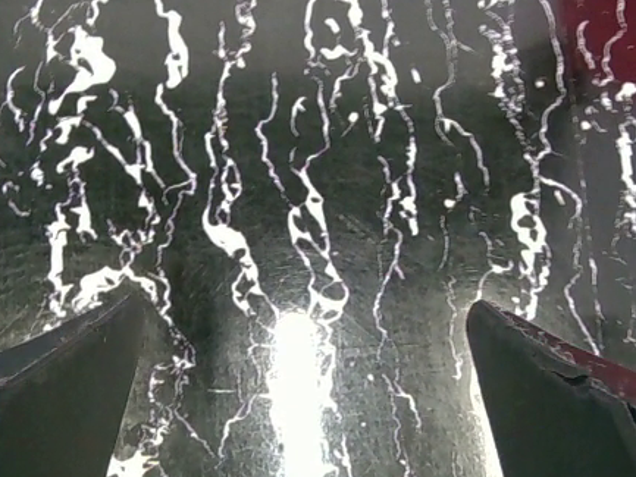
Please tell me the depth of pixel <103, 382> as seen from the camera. It's 12.4 centimetres away.
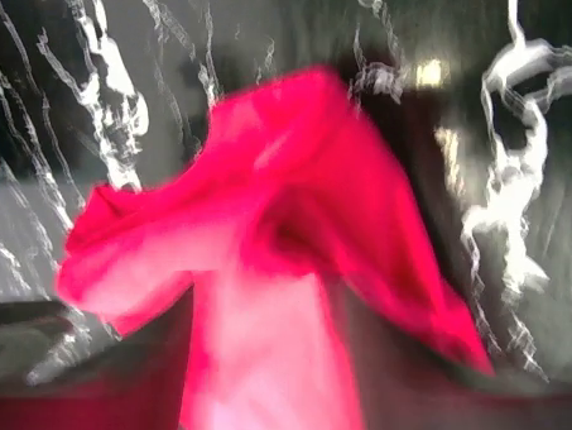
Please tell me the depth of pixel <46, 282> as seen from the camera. It's 46.1 centimetres away.
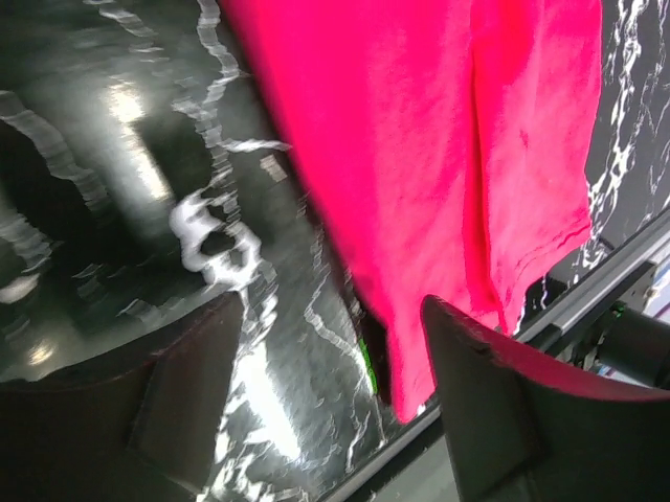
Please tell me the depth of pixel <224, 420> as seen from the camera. It's 18.4 centimetres away.
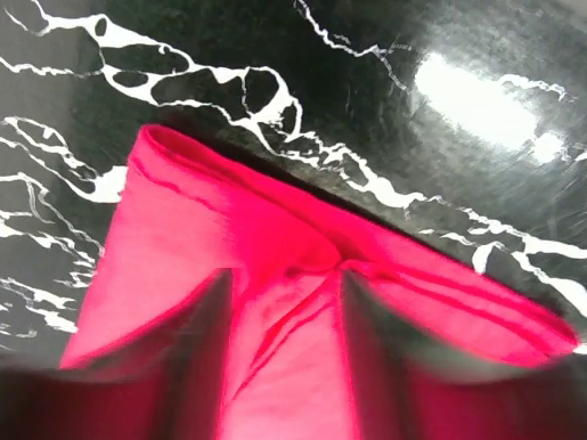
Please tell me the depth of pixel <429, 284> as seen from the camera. It's 19.1 centimetres away.
